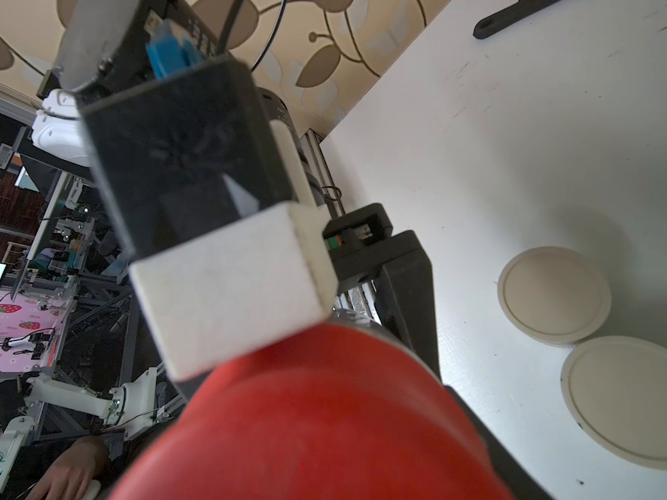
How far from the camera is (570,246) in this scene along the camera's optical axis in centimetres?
30.8

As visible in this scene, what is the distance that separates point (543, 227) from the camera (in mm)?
328

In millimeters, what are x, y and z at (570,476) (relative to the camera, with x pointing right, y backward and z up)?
(217, -269, -195)

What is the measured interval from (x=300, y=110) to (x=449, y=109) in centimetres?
35.9

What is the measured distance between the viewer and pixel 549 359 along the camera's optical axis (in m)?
0.298

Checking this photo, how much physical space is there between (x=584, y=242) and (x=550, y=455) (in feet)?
0.656

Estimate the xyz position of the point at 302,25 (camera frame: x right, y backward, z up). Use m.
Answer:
(-0.061, -0.541, 0.411)

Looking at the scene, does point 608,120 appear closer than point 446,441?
No

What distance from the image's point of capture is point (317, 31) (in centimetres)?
55.4

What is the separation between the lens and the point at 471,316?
0.354m

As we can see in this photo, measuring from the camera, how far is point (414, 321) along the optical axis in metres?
0.118

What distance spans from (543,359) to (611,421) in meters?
0.091

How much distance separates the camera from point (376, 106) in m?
0.556

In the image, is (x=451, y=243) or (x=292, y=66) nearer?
(x=451, y=243)

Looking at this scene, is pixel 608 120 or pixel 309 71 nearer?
pixel 608 120

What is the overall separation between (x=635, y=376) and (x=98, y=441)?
4.128 ft

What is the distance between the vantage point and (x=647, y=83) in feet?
0.983
